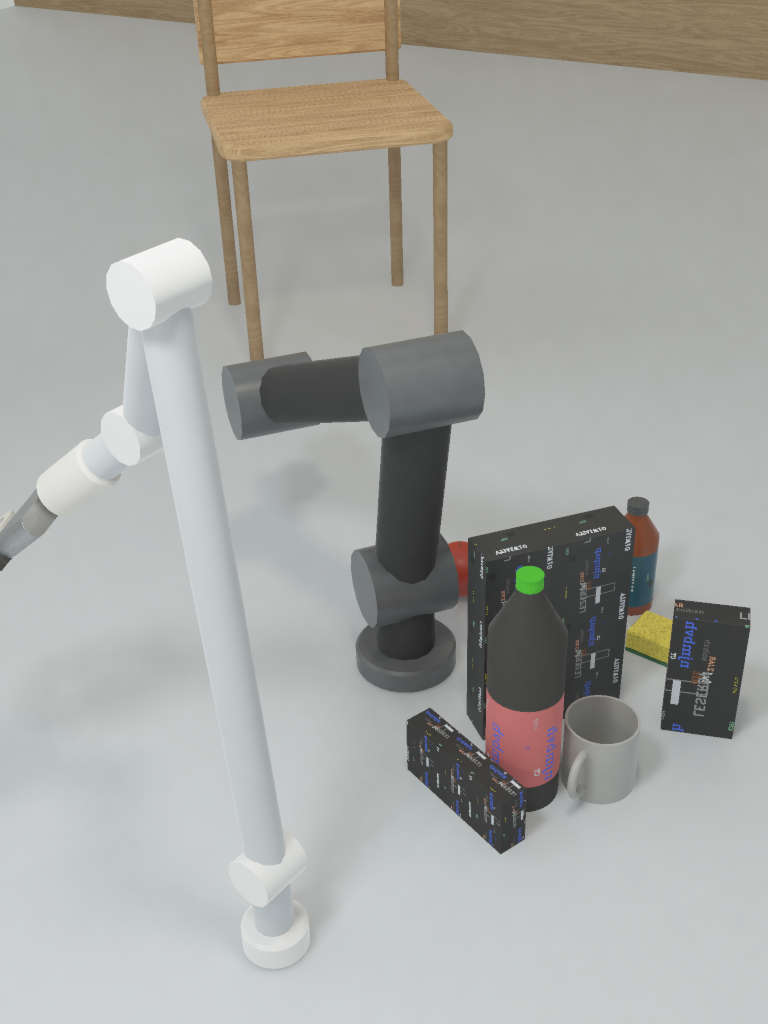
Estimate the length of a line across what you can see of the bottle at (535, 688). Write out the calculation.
True span ~ 8.5 cm
Opposite edges: (487, 686), (564, 690)
Span in pixels = sqrt((564 - 487)**2 + (690 - 686)**2) = 77 px
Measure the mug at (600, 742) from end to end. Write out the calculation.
True span ~ 12.7 cm
Opposite edges: (594, 803), (605, 696)
Span in pixels = sqrt((605 - 594)**2 + (803 - 696)**2) = 108 px
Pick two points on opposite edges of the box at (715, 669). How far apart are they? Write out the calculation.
True span ~ 8.9 cm
Opposite edges: (667, 664), (742, 673)
Span in pixels = sqrt((742 - 667)**2 + (673 - 664)**2) = 76 px
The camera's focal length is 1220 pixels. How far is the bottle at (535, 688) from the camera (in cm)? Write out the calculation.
Depth = focal length * true span / span in pixels = 1220 * 8.5 / 77 = 134.7 cm
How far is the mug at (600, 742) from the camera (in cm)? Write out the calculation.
Depth = focal length * true span / span in pixels = 1220 * 12.7 / 108 = 143.5 cm
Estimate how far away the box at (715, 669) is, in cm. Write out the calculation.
Depth = focal length * true span / span in pixels = 1220 * 8.9 / 76 = 142.9 cm
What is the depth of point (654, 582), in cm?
174.0
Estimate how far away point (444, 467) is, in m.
1.436
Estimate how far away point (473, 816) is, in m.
1.399
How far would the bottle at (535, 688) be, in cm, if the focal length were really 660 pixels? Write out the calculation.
Depth = focal length * true span / span in pixels = 660 * 8.5 / 77 = 72.9 cm
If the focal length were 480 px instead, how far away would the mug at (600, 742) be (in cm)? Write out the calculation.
Depth = focal length * true span / span in pixels = 480 * 12.7 / 108 = 56.4 cm
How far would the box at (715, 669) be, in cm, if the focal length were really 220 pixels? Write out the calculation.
Depth = focal length * true span / span in pixels = 220 * 8.9 / 76 = 25.8 cm
